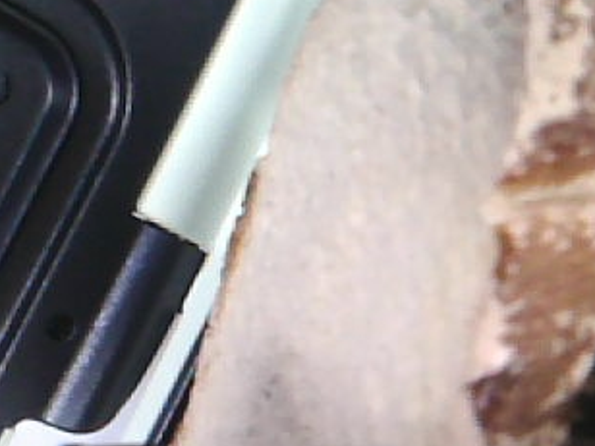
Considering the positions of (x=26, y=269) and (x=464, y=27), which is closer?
(x=464, y=27)

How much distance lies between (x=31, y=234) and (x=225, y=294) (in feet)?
0.256

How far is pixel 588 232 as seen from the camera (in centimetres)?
9.5

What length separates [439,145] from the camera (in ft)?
0.331

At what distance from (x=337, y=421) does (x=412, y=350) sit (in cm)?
1.7

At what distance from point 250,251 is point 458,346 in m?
0.046

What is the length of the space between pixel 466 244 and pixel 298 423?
3.8 centimetres

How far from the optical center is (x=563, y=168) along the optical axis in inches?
3.65

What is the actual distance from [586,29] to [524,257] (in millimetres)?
22

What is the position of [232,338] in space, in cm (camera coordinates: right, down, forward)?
(-0.9, 1.7, 13.9)

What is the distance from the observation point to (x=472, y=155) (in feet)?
0.316

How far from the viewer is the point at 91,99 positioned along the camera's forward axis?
209mm

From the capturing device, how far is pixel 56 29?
20.3cm

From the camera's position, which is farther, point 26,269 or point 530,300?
point 26,269

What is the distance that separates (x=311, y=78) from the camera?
0.406 ft

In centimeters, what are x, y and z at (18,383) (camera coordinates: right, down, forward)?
(-6.2, 3.6, 21.2)

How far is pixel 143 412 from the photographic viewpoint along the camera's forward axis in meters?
0.223

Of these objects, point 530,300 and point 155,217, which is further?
point 155,217

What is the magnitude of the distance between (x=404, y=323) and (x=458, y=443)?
0.014 m

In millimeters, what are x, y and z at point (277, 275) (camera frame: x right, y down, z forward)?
(-3, 7, 127)

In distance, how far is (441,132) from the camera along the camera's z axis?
10.1 cm
